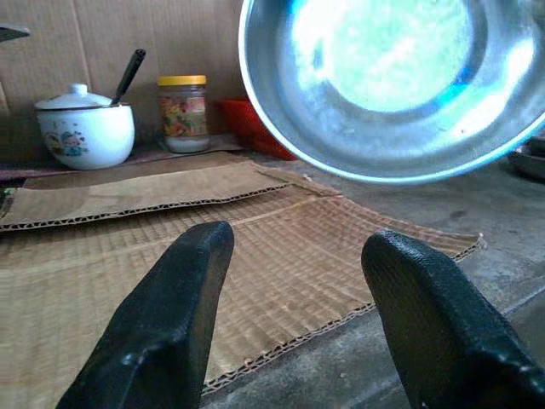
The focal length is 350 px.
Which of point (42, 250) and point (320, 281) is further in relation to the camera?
point (42, 250)

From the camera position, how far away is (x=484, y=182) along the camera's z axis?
37.1 centimetres

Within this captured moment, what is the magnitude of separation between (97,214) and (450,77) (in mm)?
262

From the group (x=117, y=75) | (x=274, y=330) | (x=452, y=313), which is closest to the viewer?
(x=452, y=313)

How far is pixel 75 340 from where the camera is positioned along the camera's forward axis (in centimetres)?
15.9

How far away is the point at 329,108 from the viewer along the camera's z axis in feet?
0.681

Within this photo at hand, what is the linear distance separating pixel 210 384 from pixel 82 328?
0.076 m

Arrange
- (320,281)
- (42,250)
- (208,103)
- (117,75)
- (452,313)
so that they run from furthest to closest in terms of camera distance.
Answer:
1. (208,103)
2. (117,75)
3. (42,250)
4. (320,281)
5. (452,313)

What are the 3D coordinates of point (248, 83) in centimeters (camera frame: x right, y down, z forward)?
(-1.5, -6.4, 18.5)

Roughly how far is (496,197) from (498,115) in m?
0.195

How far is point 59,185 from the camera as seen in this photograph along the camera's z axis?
0.408 meters

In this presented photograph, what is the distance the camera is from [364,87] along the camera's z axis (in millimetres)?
201

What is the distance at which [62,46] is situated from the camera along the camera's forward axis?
496mm

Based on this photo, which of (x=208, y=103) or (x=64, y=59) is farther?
(x=208, y=103)

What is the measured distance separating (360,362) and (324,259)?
0.261 feet

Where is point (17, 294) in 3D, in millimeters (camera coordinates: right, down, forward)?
(-146, 51, 195)

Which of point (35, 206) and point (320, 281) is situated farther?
point (35, 206)

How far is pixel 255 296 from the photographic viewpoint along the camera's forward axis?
7.32 inches

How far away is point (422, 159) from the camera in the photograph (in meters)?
0.182

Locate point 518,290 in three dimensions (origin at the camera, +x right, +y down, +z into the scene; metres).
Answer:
(0.136, 0.049, 0.193)

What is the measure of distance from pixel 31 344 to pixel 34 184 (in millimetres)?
323

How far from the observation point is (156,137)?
1.964ft

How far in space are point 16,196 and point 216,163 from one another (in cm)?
23.4
